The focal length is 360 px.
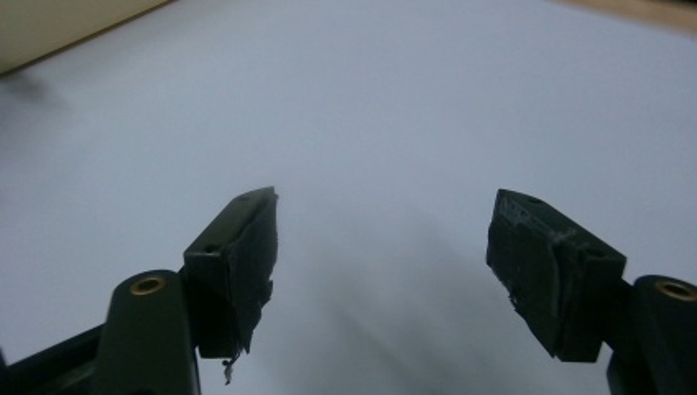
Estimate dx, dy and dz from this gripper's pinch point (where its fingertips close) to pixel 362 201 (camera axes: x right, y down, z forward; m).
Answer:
(-0.001, -0.004, 0.090)

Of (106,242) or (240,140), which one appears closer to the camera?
(106,242)

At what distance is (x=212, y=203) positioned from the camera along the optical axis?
0.208 m

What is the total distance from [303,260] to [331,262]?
14mm

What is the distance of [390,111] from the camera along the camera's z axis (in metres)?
0.247

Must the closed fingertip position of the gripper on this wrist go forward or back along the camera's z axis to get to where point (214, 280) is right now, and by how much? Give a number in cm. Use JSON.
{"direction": "back", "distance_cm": 4.3}

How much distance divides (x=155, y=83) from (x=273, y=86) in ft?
0.322

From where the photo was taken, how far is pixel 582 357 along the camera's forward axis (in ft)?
0.237

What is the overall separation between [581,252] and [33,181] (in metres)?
0.293

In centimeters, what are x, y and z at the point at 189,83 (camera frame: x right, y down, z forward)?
(-12.5, -9.0, 28.1)

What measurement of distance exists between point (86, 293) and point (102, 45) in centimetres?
25.6

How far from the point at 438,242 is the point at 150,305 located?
0.482 feet

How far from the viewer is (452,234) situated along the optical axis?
0.613ft

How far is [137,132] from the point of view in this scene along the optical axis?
249 millimetres

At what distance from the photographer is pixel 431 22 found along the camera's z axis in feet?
1.038

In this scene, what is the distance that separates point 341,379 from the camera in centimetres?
14.8

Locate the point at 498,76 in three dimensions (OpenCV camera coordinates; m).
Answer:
(0.112, -0.089, 0.264)

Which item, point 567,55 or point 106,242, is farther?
point 567,55

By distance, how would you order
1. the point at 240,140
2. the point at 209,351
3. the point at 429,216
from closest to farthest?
1. the point at 209,351
2. the point at 429,216
3. the point at 240,140

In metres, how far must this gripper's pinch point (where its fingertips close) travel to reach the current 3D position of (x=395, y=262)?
0.073

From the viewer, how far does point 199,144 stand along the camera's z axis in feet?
0.782

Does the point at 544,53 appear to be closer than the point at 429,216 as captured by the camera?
No

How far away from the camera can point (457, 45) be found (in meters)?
0.292

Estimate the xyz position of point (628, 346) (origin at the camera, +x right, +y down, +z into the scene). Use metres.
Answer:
(0.049, 0.026, 0.062)

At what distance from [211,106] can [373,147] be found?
0.416ft

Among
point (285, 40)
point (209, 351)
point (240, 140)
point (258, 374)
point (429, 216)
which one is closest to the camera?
point (209, 351)

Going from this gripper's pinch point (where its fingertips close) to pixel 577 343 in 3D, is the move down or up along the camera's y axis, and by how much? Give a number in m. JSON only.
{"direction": "down", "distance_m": 0.023}
